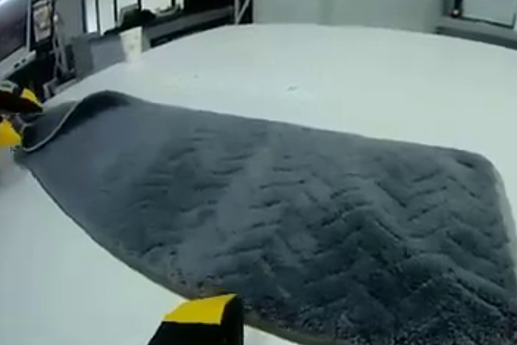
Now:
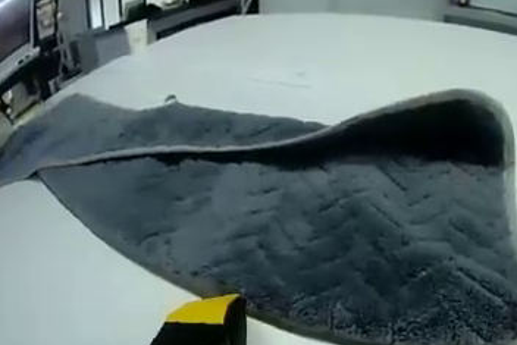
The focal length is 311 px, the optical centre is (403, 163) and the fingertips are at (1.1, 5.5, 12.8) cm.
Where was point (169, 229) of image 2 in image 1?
[175, 241]
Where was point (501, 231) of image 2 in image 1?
[499, 239]
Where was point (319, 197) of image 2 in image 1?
[322, 211]
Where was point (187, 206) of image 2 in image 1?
[192, 218]
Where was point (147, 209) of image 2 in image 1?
[151, 219]
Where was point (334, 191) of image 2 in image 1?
[336, 204]
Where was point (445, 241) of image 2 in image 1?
[444, 253]
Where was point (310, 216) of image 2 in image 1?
[314, 230]
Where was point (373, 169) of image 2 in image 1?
[373, 185]
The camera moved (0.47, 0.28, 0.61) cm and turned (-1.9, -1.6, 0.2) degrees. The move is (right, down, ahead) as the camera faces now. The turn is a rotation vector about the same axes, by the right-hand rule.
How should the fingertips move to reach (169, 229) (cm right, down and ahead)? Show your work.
In image 1: (175, 241)
Lens distortion: too large to triangulate
Depth ≈ 13.8 cm
Right of the camera ≈ -13.4 cm
Down from the camera ≈ 3.8 cm
From the fingertips = (right, down, depth) − fingertips = (-13.4, 3.8, 13.8) − (1.1, 5.5, 12.8) = (-14.5, -1.7, 1.0) cm
Is that point where the fingertips would close? no
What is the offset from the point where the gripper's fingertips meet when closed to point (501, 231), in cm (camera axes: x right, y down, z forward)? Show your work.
In image 1: (499, 239)
Lens distortion: small
With the camera's turn undone = (499, 239) rotated by (1.9, 1.6, -0.2) degrees = (508, 228)
Parallax in x = 508 − 501 = 7 px, too small to triangulate
Depth ≈ 14.9 cm
Right of the camera ≈ 5.0 cm
Down from the camera ≈ 3.4 cm
From the fingertips = (right, down, depth) − fingertips = (5.0, 3.4, 14.9) − (1.1, 5.5, 12.8) = (3.9, -2.1, 2.1) cm
Is that point where the fingertips would close? no
